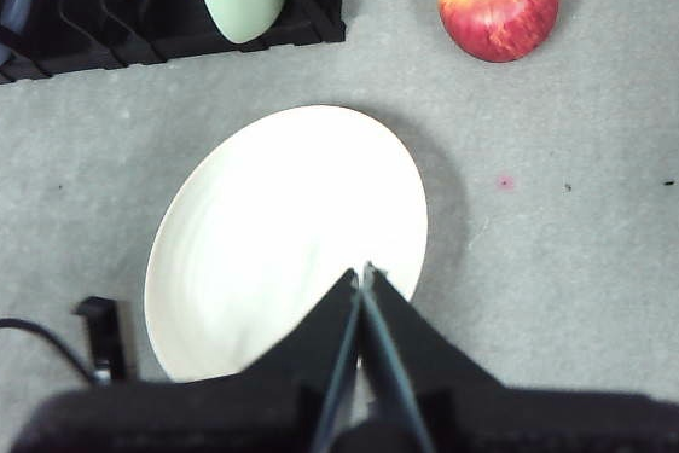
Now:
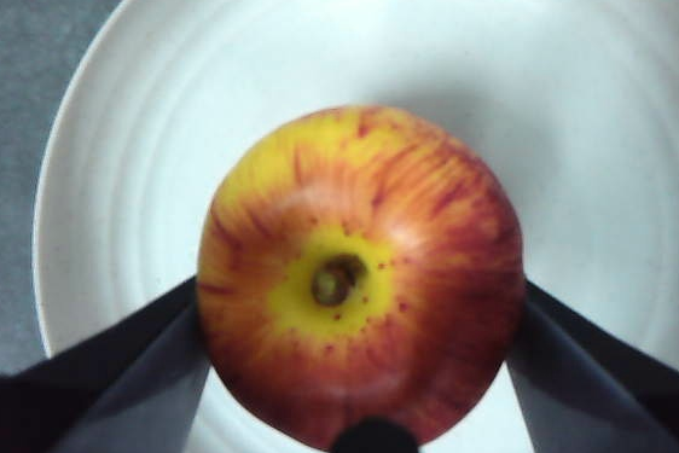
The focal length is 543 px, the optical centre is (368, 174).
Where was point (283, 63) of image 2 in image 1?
[250, 201]
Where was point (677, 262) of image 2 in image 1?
[413, 244]
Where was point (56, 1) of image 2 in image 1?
[157, 199]
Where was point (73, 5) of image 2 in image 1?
[164, 199]
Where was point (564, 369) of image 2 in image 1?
on the gripper
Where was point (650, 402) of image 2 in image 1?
on the gripper
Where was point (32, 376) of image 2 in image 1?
on the gripper
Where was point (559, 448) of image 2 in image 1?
on the gripper
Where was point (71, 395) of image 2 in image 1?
on the gripper
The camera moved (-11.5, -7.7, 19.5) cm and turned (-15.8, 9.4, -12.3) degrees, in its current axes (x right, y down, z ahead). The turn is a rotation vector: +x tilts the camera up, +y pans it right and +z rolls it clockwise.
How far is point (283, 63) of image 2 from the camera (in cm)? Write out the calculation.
In image 1: (250, 201)
Lens distortion: small
Without the rotation = (250, 201) rotated by (15.8, -9.4, 12.3) degrees = (160, 9)
Disparity in x = 160 - 283 = -123 px
Pixels from centre = 160 - 368 = -208 px
Depth = (focal length * move right - pixels from centre * move ahead) / disparity = (543 * (-11.5) - (-208) * 19.5) / (-123) = (-6244.5 - (-4056)) / (-123) = -2188.5 / (-123) = 17.8 cm
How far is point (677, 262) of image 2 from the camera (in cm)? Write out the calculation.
In image 1: (413, 244)
Lens distortion: small
Without the rotation = (413, 244) rotated by (15.8, -9.4, 12.3) degrees = (324, 92)
Disparity in x = 324 - 677 = -353 px
Pixels from centre = 324 - 368 = -44 px
Depth = (focal length * move right - pixels from centre * move ahead) / disparity = (543 * (-11.5) - (-44) * 19.5) / (-353) = (-6244.5 - (-858)) / (-353) = -5386.5 / (-353) = 15.3 cm
